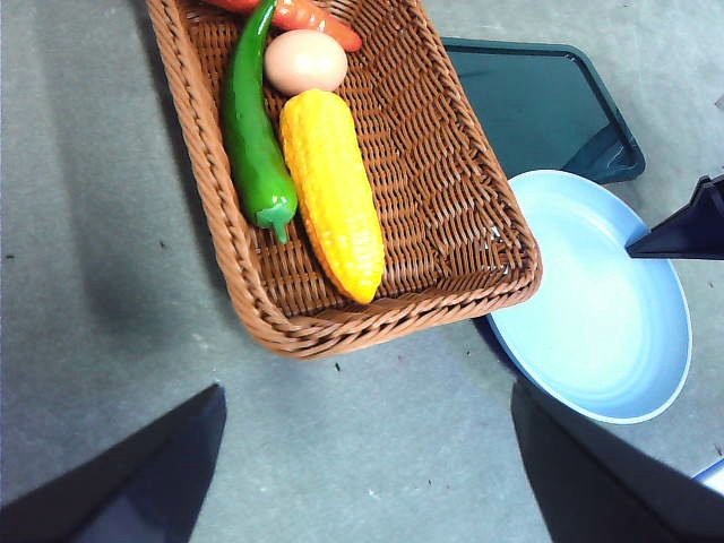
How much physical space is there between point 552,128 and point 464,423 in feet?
1.021

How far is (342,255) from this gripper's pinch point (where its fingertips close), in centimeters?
17.6

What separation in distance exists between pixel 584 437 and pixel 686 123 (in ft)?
2.153

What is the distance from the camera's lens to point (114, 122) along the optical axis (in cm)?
32.7

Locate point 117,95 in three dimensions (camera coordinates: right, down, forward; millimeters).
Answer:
(-165, -115, 336)

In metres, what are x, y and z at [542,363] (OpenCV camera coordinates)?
(0.125, 0.067, 0.376)

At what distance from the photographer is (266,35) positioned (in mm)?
349

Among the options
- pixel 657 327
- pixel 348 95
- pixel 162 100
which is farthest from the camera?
pixel 657 327

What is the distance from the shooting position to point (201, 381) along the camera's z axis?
28.3cm

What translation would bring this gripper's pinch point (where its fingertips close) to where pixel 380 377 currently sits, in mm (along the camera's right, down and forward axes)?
(6, 37, 203)

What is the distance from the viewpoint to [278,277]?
31.6 centimetres

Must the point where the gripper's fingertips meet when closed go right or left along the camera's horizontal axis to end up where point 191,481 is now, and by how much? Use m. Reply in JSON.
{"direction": "left", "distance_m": 0.037}

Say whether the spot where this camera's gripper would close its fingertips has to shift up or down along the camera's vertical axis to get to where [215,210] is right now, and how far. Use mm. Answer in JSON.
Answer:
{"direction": "up", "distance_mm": 60}

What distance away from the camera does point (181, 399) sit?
276 millimetres

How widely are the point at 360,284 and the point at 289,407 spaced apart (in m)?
0.082

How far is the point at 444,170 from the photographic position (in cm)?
36.8

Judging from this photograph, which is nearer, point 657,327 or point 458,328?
point 458,328

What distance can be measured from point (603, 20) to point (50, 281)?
0.668 metres

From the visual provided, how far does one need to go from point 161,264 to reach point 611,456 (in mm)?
273

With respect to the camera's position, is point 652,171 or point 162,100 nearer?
point 162,100

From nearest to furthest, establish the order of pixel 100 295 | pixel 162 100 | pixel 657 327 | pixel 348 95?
1. pixel 100 295
2. pixel 162 100
3. pixel 348 95
4. pixel 657 327

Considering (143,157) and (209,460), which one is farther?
(143,157)

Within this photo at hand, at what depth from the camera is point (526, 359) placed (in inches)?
14.53

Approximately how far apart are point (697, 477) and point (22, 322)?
466mm

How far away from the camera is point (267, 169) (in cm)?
29.9

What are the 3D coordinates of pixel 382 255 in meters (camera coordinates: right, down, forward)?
(0.008, -0.010, 0.306)

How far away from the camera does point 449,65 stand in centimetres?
37.5
